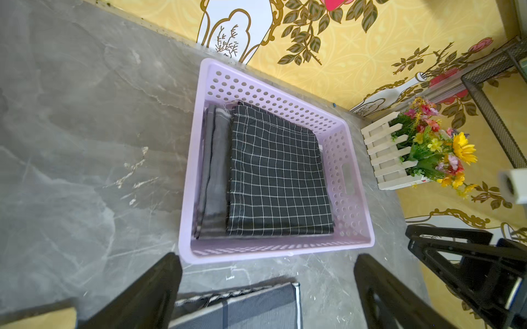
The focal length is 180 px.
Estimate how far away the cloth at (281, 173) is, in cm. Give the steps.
Real span: about 20.4 cm
Endpoints: (279, 235), (284, 120)
Apparent span = sqrt((284 - 279)^2 + (235 - 120)^2) = 115 px
Depth = focal length * real span / apparent span = 180 * 20.4 / 115 = 31.9 cm
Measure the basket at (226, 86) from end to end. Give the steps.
Real span: about 25.4 cm
Endpoints: (262, 82), (277, 256)
Apparent span = sqrt((277 - 262)^2 + (256 - 82)^2) = 175 px
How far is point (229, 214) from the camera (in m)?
0.258
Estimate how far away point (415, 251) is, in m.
0.202
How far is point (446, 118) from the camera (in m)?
0.612
